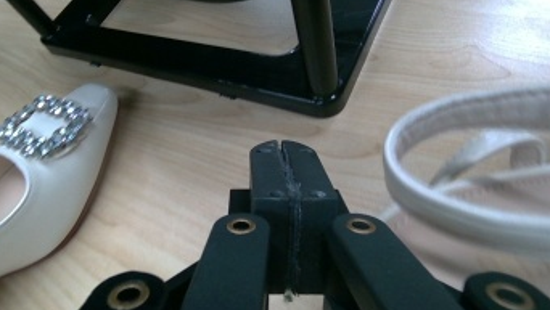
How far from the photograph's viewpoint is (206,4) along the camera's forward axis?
27.5 cm

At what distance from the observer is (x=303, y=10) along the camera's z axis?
14.4 centimetres

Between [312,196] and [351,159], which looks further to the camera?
[351,159]

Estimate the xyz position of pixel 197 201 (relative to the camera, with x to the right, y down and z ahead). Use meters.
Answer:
(-0.043, 0.026, 0.191)

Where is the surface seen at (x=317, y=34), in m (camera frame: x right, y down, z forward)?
(0.019, -0.053, 0.155)

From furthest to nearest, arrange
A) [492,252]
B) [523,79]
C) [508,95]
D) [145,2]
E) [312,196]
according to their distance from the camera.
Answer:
[145,2] → [523,79] → [508,95] → [492,252] → [312,196]

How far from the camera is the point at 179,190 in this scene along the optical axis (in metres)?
0.197

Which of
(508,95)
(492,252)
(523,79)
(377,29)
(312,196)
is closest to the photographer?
(312,196)

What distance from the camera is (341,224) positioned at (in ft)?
0.246

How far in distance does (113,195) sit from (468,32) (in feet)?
0.749

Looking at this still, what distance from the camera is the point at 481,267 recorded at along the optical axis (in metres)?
0.133

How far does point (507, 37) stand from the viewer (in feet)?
0.649

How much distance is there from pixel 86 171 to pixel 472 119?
19.8cm

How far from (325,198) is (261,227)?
0.67 inches

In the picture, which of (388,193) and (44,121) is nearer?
(388,193)

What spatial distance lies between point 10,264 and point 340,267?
183 millimetres

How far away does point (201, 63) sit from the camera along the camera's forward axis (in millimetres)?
226

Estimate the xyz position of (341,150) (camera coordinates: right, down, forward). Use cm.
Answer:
(3.5, -0.3, 18.7)

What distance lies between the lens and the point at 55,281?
18.6 centimetres

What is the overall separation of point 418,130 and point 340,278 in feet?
0.375

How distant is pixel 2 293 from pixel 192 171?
129mm

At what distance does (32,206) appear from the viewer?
0.168 m

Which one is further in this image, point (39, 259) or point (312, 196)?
point (39, 259)
